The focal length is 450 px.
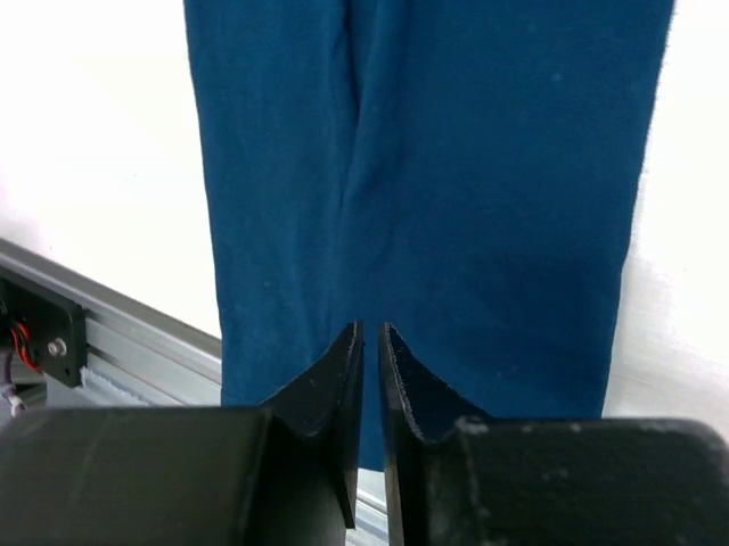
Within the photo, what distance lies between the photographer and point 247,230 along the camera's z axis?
0.240m

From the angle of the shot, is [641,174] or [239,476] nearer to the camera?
[239,476]

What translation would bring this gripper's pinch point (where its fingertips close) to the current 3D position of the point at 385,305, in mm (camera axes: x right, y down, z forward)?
(7, -6, 61)

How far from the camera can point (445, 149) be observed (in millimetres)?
182

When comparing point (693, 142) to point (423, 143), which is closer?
point (693, 142)

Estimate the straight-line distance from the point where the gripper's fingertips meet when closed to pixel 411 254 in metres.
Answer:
0.061

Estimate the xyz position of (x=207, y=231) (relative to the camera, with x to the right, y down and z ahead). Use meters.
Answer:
(-0.095, -0.028, 0.257)

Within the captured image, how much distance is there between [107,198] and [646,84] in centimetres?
30.1

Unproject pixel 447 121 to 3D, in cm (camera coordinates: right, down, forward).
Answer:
(2.9, -6.4, 17.9)

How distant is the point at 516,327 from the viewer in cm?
18.7

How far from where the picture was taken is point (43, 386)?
1.268ft

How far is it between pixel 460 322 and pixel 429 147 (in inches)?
3.00

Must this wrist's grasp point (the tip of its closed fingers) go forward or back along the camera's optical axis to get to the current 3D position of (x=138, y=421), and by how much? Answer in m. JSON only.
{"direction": "back", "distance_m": 0.116}

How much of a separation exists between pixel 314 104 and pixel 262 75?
33 millimetres

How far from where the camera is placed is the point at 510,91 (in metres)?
0.166

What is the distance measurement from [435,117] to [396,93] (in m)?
0.019

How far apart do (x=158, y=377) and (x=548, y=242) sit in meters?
0.268

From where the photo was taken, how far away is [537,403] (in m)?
0.190

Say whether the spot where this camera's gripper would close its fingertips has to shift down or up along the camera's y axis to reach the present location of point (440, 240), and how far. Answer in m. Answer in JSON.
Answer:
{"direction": "up", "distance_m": 0.035}

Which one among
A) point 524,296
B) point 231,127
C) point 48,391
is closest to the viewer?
point 524,296

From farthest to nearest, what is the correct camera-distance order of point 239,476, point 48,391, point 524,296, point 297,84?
point 48,391 → point 297,84 → point 524,296 → point 239,476

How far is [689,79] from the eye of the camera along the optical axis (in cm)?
14.4

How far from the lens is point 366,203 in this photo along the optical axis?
0.200 meters

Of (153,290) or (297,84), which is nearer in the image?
(297,84)

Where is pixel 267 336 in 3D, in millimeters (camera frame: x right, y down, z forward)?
(-59, 31, 249)

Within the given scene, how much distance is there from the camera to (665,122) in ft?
0.491

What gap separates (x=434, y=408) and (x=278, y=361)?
18.2 cm
